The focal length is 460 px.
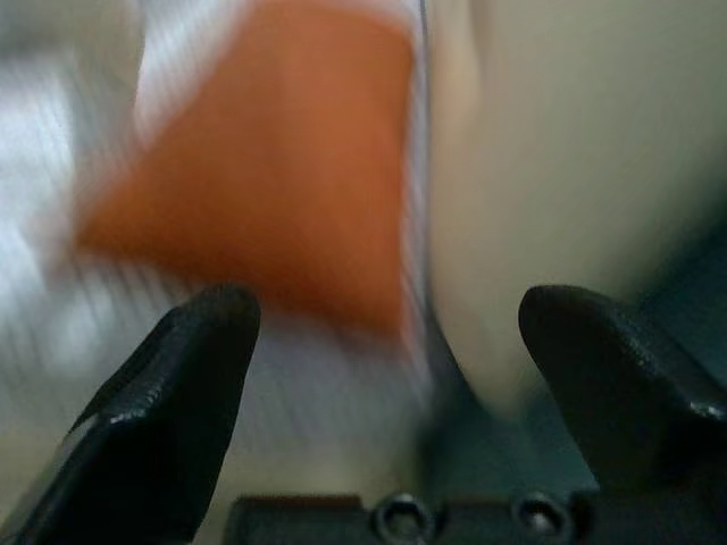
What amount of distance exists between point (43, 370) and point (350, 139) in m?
0.30

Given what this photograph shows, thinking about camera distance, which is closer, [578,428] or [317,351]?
[578,428]

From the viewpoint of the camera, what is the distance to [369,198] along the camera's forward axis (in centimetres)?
35.9

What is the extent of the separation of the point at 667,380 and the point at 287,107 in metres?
0.38

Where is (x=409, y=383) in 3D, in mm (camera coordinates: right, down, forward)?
(39, 94, 380)

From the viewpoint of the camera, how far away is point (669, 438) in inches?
2.45

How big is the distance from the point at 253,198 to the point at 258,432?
0.22 metres

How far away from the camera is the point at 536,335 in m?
0.10

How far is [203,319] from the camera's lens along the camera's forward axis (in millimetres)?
76

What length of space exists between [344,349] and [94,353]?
19.3 cm

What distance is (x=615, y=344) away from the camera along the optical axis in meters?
0.07

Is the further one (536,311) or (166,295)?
(166,295)

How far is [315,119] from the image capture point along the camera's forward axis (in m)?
0.39

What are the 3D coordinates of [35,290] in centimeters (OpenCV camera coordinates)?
(-25.5, 1.6, 35.8)

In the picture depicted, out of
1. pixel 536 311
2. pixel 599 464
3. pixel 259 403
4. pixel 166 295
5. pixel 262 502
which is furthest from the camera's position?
pixel 259 403

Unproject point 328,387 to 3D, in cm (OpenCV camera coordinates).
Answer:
(-2.7, 9.5, 37.2)

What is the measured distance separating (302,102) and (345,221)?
0.450 ft

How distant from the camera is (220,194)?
1.044 feet

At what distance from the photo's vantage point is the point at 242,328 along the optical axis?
9.3cm

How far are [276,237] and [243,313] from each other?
0.725 ft

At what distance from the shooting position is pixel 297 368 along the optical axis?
357 mm

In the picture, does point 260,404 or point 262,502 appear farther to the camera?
point 260,404

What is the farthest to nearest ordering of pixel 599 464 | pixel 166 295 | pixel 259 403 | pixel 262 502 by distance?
pixel 259 403 → pixel 166 295 → pixel 599 464 → pixel 262 502
